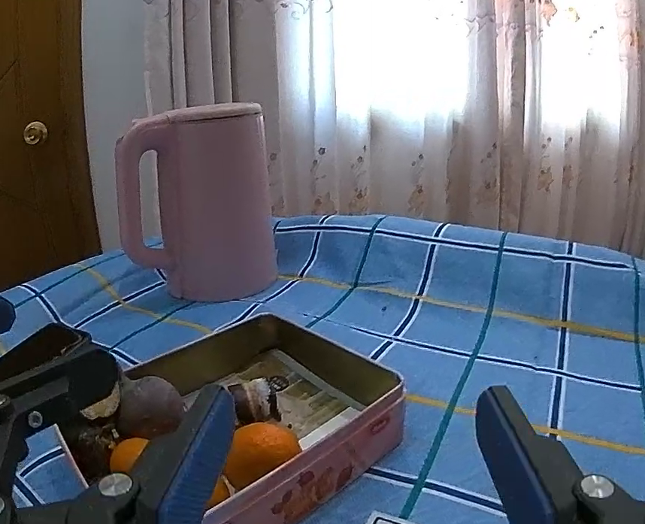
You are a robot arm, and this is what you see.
Depth-wise, pixel [550, 511] or the tin near [341, 449]: which comes first? Answer in JSON.
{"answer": "pixel [550, 511]"}
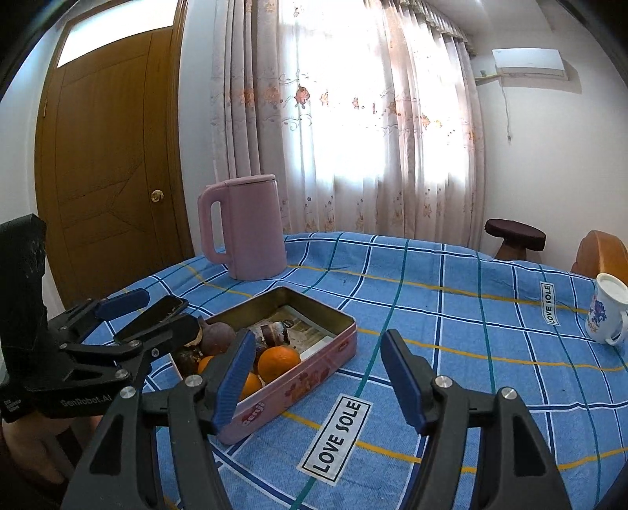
Depth-wise, the stool near [514, 237] or the purple fruit near [218, 336]: which comes first? Answer in JSON.
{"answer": "purple fruit"}
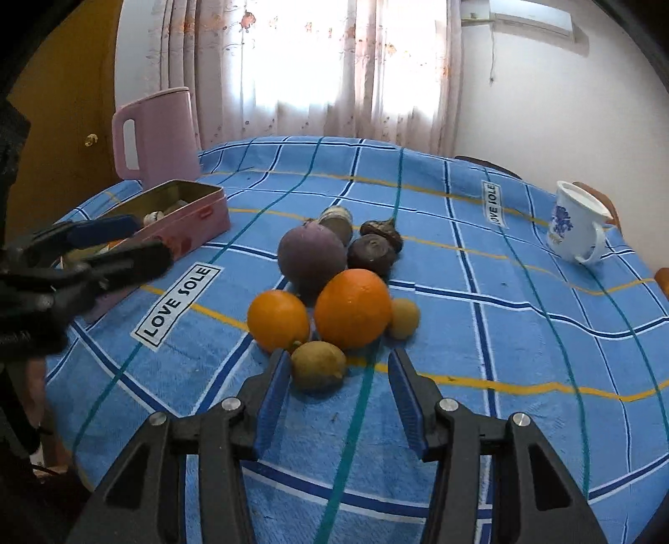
Depth-wise, the blue check cloth near [523, 334] or pixel [285, 144]: which comes first? Answer in JSON.
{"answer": "blue check cloth near [523, 334]"}
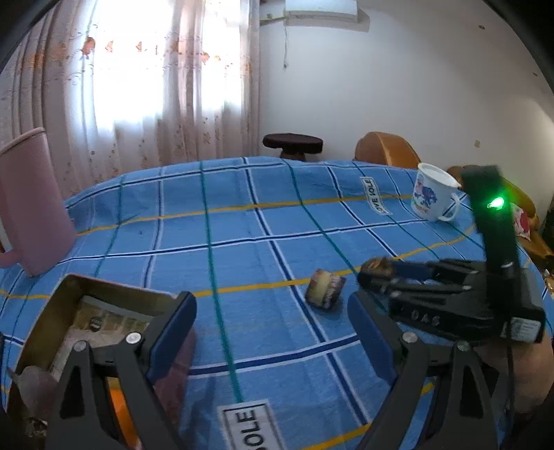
Depth-wise, pixel [361, 252] or the dark stool near [293, 143]: which comes first? Answer in JSON.
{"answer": "pixel [361, 252]"}
